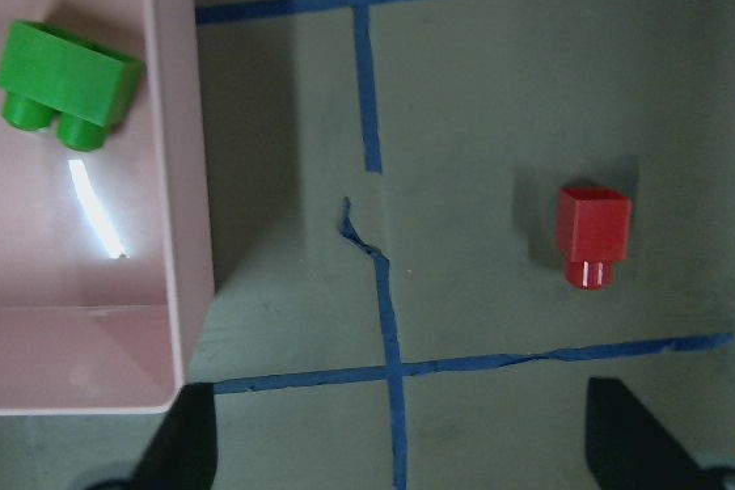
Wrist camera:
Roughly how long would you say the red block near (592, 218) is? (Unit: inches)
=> 2 inches
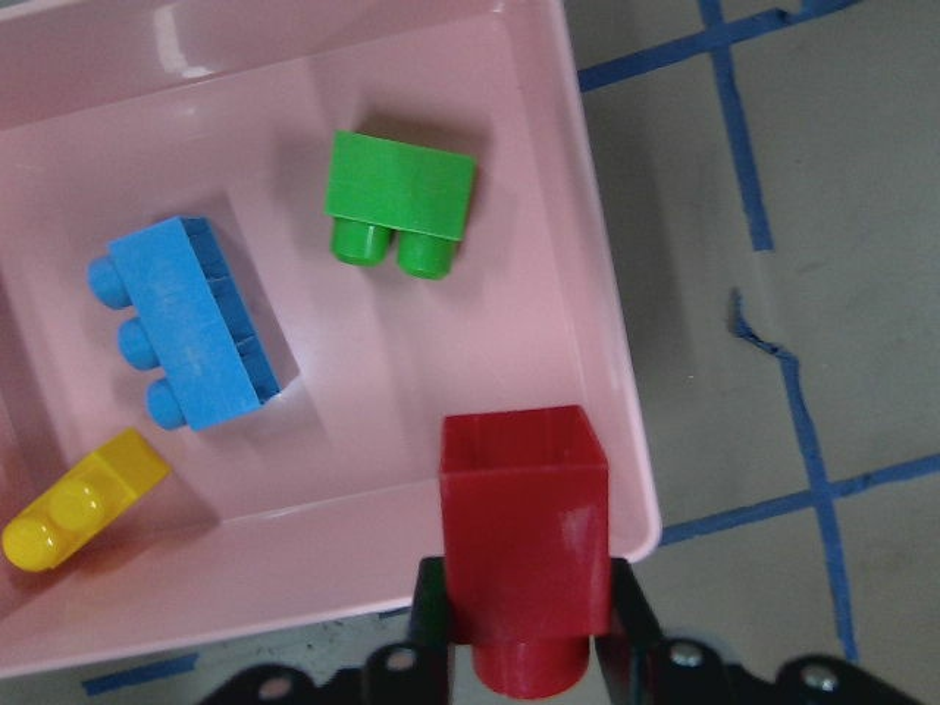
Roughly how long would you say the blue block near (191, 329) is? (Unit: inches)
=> 4 inches
